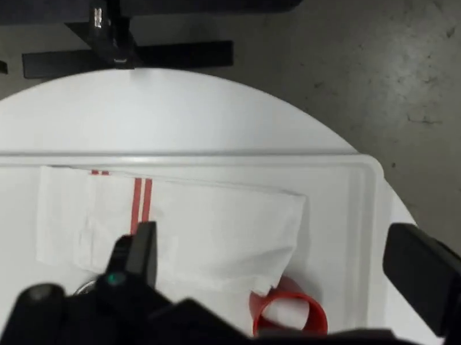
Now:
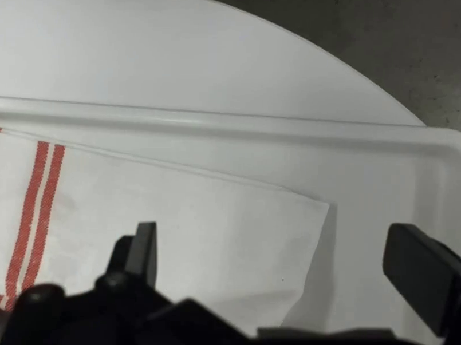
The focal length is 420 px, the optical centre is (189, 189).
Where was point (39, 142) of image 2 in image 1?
[135, 178]
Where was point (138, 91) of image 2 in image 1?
[191, 142]
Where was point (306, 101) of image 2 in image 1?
[289, 141]
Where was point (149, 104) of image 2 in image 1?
[198, 150]
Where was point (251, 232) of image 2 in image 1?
[265, 215]
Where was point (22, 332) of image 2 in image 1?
on the gripper
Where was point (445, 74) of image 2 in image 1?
[367, 43]
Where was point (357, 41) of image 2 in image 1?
[298, 21]
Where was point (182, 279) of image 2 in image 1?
[230, 245]
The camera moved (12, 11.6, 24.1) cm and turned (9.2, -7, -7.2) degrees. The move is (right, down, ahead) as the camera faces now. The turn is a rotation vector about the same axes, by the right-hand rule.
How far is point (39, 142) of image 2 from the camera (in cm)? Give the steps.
Match in image 1: (135, 178)
Lens distortion: small
With the camera's turn undone = (135, 178) rotated by (-9.2, 7, 7.2) degrees = (184, 242)
Disparity in x = 184 - 39 = 145 px
Pixels from centre = 184 - 189 = -5 px
Depth = (focal length * move right - pixels from centre * move ahead) / disparity = (420 * 12 - (-5) * 24.1) / 145 = (5040 - (-120.5)) / 145 = 5160.5 / 145 = 35.6 cm
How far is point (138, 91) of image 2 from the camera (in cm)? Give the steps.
Match in image 1: (191, 142)
Lens distortion: small
With the camera's turn undone = (191, 142) rotated by (-9.2, 7, 7.2) degrees = (244, 213)
Disparity in y = 213 - 91 = 122 px
Pixels from centre = 213 - 189 = 24 px
Depth = (focal length * move down - pixels from centre * move ahead) / disparity = (420 * 11.6 - 24 * 24.1) / 122 = (4872 - 578.4) / 122 = 4293.6 / 122 = 35.2 cm
